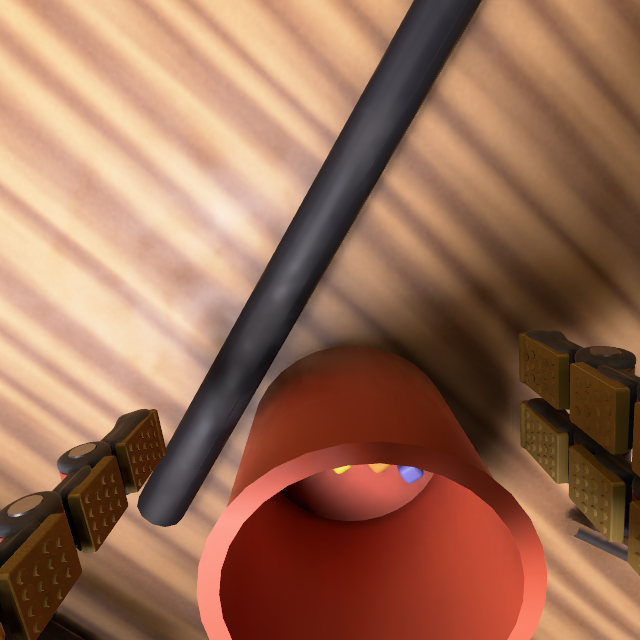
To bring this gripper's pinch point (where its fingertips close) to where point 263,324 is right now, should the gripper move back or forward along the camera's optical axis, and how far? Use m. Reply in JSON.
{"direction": "forward", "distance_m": 0.033}

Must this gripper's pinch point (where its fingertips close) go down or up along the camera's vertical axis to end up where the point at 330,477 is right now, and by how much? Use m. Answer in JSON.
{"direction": "down", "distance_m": 0.050}

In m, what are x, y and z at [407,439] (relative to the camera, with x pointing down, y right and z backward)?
(0.036, 0.027, -0.135)

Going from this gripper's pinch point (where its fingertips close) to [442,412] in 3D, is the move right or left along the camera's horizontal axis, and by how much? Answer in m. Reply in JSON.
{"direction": "right", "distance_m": 0.041}

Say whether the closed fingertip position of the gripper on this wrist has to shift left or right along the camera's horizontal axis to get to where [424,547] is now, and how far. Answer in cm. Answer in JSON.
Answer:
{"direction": "right", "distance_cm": 4.2}

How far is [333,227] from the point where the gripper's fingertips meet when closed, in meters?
0.076

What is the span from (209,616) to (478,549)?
0.338 feet

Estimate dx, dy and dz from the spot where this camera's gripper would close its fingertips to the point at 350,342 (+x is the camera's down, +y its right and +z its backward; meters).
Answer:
(-0.022, 0.009, -0.058)

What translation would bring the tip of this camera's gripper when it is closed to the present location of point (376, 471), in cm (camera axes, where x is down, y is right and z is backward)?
(4.4, 2.2, -6.0)

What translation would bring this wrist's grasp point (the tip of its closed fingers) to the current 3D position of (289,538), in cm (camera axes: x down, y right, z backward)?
(7.1, -2.1, -4.8)

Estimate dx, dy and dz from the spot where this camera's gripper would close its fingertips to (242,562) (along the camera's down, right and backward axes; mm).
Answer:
(59, -36, -4)

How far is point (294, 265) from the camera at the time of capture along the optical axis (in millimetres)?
192

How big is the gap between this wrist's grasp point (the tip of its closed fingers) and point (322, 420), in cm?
1.7

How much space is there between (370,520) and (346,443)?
0.131 meters

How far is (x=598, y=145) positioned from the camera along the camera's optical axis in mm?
199

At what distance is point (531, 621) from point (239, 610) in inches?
3.82

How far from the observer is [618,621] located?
0.269m

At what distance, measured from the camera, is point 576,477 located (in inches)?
5.09

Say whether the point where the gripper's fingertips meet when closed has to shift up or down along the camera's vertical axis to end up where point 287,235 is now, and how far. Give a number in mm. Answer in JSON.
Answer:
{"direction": "up", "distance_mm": 70}

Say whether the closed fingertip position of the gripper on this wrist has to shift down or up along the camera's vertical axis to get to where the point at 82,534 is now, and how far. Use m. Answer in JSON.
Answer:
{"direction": "down", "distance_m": 0.023}
